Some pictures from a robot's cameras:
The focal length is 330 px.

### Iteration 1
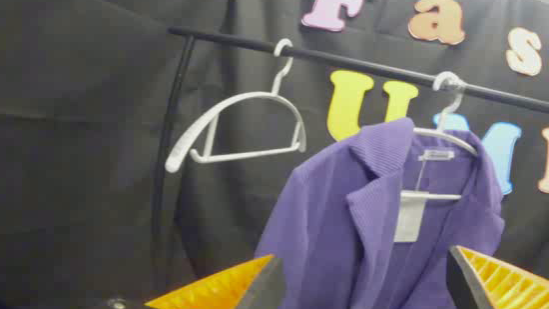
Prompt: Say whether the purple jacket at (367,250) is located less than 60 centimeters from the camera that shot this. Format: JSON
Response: {"value": true}

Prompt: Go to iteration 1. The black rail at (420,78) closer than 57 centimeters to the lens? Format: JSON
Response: {"value": true}

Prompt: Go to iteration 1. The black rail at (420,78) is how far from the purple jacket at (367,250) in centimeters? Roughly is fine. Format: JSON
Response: {"value_cm": 29}


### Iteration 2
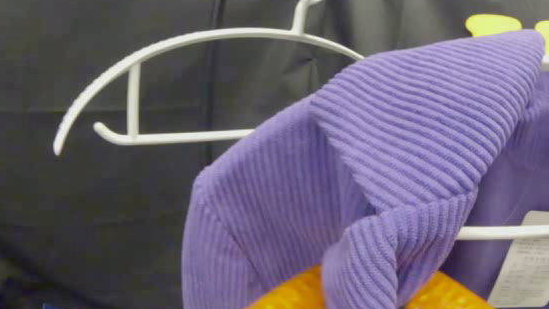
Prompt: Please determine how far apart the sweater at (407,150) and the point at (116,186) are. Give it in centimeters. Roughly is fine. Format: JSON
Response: {"value_cm": 97}


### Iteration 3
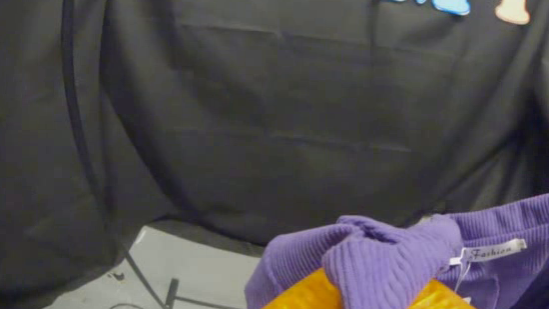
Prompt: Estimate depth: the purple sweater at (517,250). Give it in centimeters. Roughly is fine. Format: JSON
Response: {"value_cm": 14}


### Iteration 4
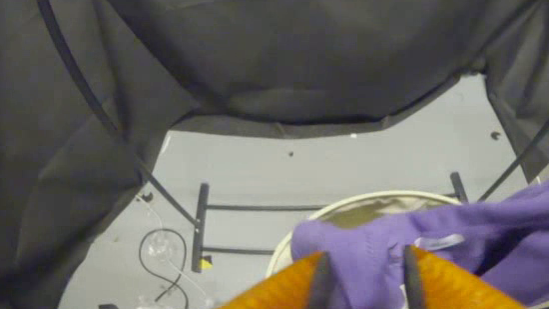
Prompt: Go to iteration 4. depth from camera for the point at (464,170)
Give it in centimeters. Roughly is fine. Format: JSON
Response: {"value_cm": 110}

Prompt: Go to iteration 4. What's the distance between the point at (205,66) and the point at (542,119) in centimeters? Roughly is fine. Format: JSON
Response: {"value_cm": 138}

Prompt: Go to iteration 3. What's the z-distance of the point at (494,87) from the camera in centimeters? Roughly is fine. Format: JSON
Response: {"value_cm": 106}

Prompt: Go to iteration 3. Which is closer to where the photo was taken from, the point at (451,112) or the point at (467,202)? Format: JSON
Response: {"value": "point at (451,112)"}

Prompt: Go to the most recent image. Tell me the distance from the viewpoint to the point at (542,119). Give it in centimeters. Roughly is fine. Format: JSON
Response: {"value_cm": 98}

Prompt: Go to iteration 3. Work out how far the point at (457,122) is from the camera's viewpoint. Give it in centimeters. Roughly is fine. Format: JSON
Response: {"value_cm": 113}

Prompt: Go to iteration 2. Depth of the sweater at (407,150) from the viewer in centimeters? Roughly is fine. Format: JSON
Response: {"value_cm": 9}

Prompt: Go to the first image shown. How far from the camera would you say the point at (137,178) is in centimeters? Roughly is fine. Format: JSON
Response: {"value_cm": 110}

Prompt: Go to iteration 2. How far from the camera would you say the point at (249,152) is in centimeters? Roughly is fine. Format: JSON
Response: {"value_cm": 13}

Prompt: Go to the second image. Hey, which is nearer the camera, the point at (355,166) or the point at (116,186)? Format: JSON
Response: {"value": "point at (355,166)"}

